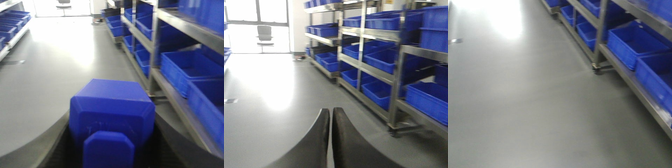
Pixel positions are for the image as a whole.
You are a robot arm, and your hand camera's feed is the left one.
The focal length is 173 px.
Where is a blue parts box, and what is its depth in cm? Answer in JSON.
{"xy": [177, 75], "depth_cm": 116.1}
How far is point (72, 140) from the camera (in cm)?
9.5
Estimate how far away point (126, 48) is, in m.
2.655
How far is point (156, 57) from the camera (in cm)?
150.5
